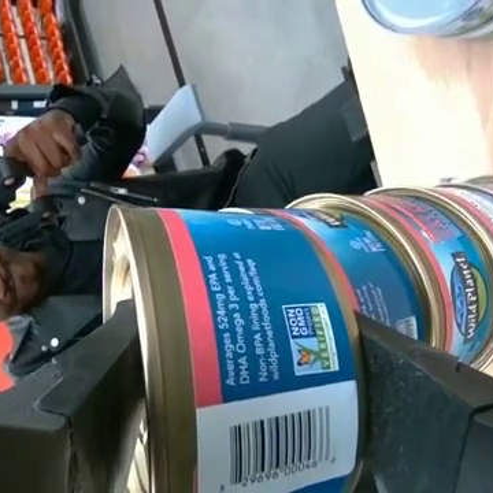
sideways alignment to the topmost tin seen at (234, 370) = 0.4 centimetres to the left
